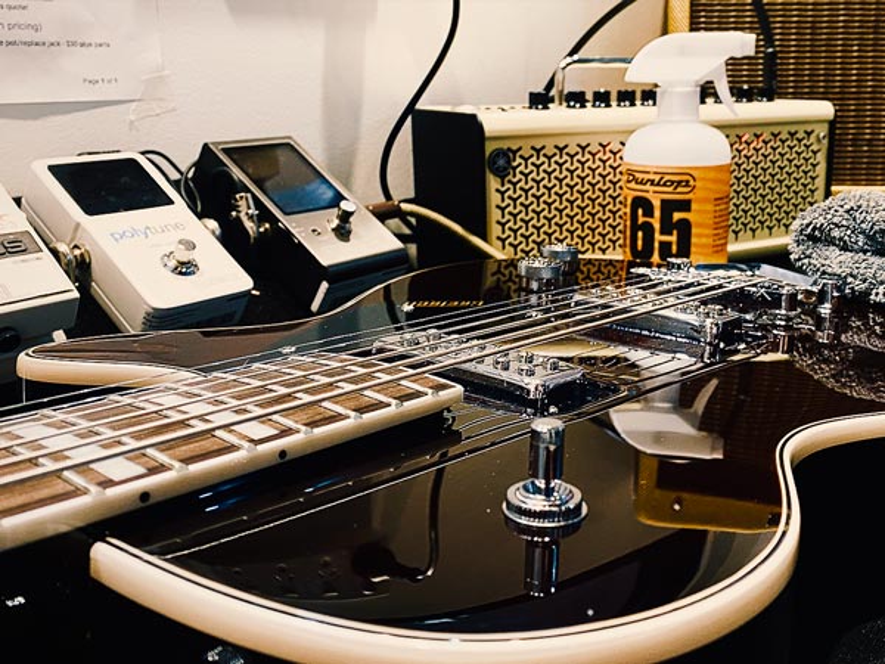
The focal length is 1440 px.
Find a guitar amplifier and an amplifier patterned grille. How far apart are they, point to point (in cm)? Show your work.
Guitar amplifier: at (583, 173), depth ≈ 114.4 cm
Amplifier patterned grille: at (599, 191), depth ≈ 114.9 cm
Difference across the image ≈ 1.9 cm
Depth difference = 114.9 - 114.4 = 0.5 cm
Total distance = √(difference across the image² + depth difference²) = √(1.9² + 0.5²) = 2.0 cm
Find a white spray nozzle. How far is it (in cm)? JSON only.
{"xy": [691, 61], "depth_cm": 103.4}
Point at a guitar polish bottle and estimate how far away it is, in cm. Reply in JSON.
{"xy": [682, 151], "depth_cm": 101.9}
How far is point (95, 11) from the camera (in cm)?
108.7
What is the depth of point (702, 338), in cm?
89.7
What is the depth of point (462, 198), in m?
1.164
